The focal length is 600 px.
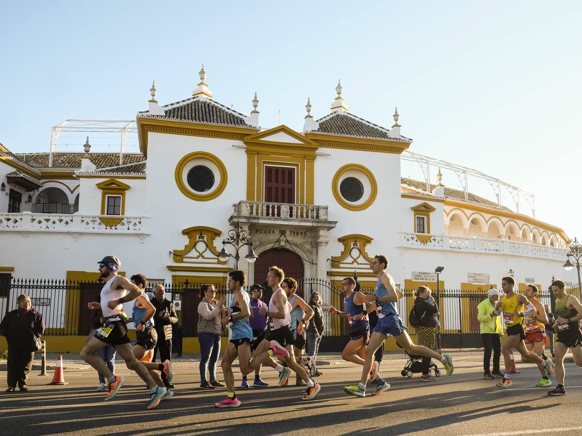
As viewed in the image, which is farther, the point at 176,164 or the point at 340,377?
the point at 176,164

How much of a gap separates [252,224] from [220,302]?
17.9m

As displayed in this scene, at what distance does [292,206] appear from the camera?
27.9 m

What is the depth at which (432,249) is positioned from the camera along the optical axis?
99.2ft

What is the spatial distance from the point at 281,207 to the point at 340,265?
13.3 feet

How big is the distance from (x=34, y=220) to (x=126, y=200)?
427cm

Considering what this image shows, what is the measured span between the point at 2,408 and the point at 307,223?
20461 mm

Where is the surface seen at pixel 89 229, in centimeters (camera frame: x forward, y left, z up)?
(2648, 887, -50)

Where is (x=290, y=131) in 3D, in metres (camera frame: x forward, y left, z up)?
(29.39, 0.03, 4.27)

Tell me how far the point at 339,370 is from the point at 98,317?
7030 millimetres

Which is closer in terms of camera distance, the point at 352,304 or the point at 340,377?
the point at 352,304

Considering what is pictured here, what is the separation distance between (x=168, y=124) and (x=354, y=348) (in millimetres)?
20778

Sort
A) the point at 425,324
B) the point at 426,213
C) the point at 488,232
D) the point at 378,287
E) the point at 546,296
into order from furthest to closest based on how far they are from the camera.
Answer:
the point at 488,232, the point at 426,213, the point at 546,296, the point at 425,324, the point at 378,287

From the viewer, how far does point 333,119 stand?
3198cm

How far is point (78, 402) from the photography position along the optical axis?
8.24 meters

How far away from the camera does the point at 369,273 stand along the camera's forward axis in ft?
94.7

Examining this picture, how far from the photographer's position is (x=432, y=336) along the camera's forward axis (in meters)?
11.8

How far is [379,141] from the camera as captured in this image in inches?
1217

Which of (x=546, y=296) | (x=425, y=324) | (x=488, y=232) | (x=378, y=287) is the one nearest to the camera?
(x=378, y=287)

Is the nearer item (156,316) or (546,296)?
(156,316)

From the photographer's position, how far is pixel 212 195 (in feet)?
92.6

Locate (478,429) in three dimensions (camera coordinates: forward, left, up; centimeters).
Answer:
(624, -198, -223)

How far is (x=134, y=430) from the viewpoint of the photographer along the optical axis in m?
6.16
